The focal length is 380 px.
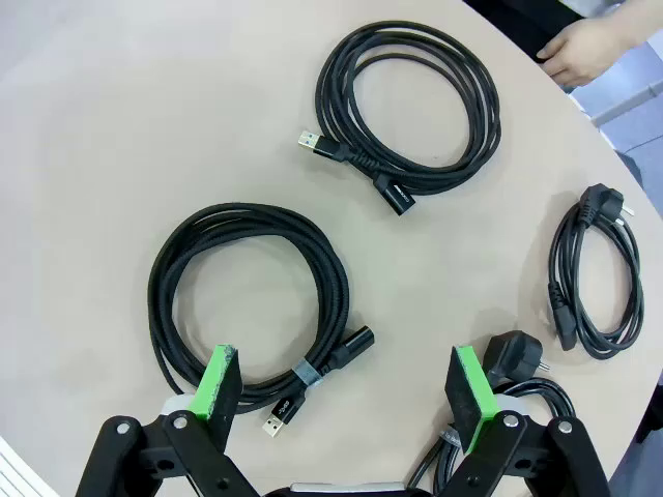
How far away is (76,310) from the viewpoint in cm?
22.2

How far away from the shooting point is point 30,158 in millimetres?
226

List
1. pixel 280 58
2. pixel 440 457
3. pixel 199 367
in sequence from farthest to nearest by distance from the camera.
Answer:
pixel 280 58
pixel 440 457
pixel 199 367

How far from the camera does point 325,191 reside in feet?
0.864

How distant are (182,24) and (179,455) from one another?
0.320m

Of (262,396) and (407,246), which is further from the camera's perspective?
(407,246)

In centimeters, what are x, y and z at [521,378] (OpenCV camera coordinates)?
(14.2, 9.3, 24.7)

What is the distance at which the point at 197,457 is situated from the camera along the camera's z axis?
8.1 centimetres

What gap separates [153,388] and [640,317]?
44.5 cm

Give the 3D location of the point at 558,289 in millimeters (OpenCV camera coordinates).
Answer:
(193, 29, 277)

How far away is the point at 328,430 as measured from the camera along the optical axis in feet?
0.800

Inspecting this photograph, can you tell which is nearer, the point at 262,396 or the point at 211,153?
the point at 262,396

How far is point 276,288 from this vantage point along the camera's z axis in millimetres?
249

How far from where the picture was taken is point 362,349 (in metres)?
0.241

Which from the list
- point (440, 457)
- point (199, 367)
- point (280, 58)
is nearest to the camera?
point (199, 367)

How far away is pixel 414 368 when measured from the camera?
260 mm

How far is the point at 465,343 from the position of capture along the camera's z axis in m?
0.269

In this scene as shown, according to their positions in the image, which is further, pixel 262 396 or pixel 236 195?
pixel 236 195

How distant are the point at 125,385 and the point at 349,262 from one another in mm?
182

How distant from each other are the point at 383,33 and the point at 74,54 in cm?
27.5

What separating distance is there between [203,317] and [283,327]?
0.179 ft

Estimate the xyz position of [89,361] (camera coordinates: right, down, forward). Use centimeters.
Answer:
(-17.2, 7.6, 22.0)

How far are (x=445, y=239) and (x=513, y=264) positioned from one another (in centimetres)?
6.6
